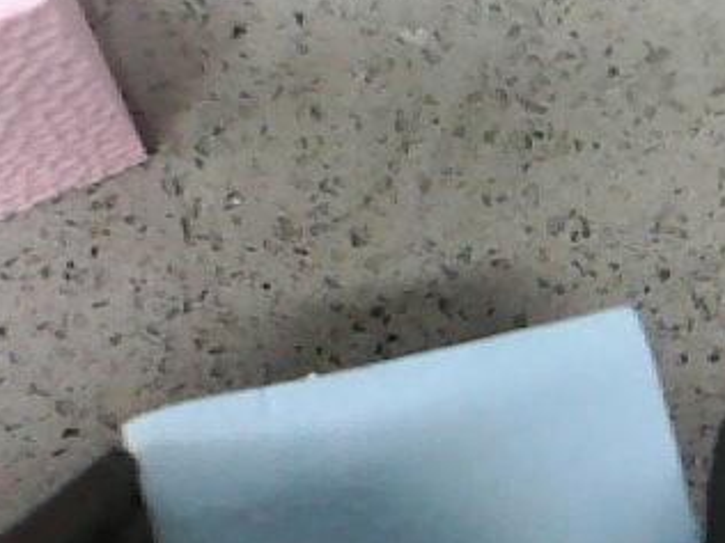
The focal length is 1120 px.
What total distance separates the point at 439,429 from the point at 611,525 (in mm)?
21

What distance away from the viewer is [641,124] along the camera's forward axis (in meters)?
0.19

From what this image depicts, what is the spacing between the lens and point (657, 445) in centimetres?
11.9

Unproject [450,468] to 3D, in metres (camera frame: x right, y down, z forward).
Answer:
(0.009, 0.021, 0.116)

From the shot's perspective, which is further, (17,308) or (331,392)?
(17,308)

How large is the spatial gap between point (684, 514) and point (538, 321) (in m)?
0.07

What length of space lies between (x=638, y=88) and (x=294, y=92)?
59mm

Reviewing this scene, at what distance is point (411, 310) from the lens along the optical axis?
18.3cm

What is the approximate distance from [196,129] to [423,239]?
4.1 cm

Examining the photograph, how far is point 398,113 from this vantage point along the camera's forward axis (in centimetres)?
19.0

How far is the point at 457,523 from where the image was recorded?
114mm

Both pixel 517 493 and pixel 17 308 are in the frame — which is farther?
pixel 17 308

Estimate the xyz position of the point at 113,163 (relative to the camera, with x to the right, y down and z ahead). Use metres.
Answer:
(-0.039, -0.017, 0.182)

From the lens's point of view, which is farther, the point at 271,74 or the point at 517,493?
the point at 271,74

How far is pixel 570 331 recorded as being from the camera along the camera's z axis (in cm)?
12.3

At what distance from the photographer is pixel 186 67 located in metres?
0.19

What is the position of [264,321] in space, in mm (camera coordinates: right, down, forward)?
(-16, 8, 183)

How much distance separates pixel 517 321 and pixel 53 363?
0.07 m

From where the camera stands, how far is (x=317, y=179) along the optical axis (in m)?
0.19

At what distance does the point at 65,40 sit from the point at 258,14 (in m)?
0.06

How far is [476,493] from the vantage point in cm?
11.6
